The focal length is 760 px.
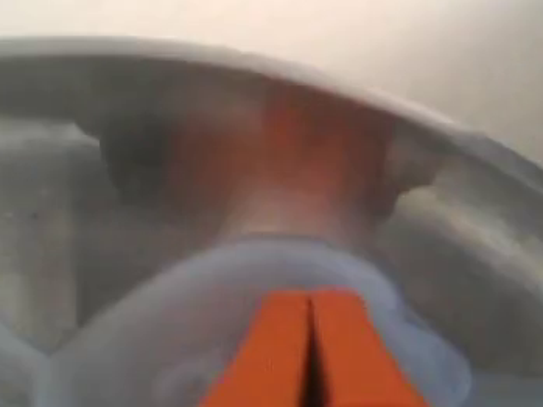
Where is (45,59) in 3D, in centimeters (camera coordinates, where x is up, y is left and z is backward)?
(2.3, 3.5, -12.2)

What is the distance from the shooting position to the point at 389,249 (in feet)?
0.424

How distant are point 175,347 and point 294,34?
0.185ft

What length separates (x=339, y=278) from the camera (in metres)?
0.128

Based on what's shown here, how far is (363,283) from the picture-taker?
0.129m

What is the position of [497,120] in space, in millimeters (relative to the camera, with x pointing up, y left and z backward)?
(15, -41, -137)

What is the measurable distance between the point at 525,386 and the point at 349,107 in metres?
0.057

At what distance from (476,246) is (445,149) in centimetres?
1.7

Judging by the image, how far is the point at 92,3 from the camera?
0.419 feet

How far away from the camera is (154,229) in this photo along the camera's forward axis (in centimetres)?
12.5

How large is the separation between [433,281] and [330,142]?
30 millimetres

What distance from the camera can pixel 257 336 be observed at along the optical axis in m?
0.100

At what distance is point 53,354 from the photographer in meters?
0.125

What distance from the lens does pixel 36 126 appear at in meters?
0.122

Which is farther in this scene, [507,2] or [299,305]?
[507,2]

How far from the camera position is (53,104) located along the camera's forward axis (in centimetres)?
12.2

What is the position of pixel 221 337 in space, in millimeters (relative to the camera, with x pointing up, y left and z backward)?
(-22, 8, -126)

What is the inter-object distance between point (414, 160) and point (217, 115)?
34 mm

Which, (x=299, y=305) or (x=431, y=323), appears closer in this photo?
(x=299, y=305)

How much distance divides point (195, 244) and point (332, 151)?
0.027m

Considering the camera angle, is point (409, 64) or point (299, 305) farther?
point (409, 64)
